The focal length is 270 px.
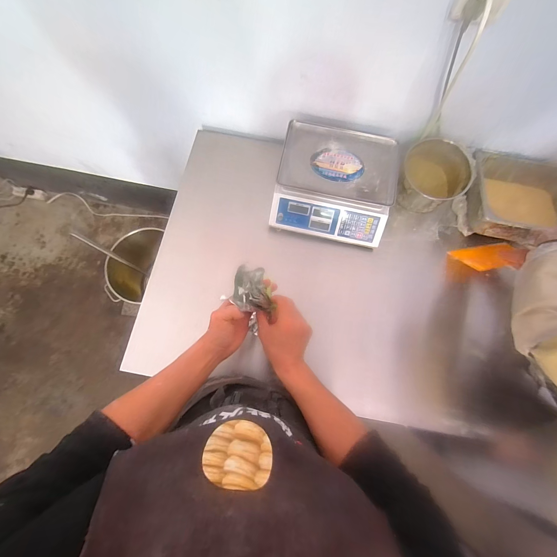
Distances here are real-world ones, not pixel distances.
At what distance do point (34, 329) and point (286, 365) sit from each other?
185.2cm

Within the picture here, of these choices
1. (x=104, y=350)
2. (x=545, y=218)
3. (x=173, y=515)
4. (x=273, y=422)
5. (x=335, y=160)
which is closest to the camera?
(x=173, y=515)

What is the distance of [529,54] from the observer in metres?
0.701

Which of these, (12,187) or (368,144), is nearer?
(368,144)

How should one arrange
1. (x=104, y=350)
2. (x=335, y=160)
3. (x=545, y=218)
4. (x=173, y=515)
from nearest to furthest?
(x=173, y=515)
(x=335, y=160)
(x=545, y=218)
(x=104, y=350)

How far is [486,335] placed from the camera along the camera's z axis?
83.1cm

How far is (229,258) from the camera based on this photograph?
2.778 ft

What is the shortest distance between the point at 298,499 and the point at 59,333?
182.9 centimetres

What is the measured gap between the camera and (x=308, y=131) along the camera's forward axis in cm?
78.6

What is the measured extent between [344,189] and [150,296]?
0.633m

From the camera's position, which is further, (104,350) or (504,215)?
(104,350)

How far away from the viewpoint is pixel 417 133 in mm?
777

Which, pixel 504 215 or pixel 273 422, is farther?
pixel 504 215

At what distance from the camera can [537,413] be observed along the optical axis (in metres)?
0.724

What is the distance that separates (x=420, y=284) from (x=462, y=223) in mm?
230

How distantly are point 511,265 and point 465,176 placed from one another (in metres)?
0.293

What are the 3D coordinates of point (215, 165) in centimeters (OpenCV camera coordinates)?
(-17.6, -31.3, 73.8)

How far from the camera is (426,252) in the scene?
88.4 centimetres

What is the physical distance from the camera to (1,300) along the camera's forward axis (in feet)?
5.327

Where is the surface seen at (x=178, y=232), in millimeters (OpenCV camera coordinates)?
(-296, -135, 786)

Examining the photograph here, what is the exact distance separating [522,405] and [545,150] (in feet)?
2.455

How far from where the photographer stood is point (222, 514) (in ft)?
0.741

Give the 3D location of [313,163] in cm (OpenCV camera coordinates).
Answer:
(10.0, -33.3, 76.8)
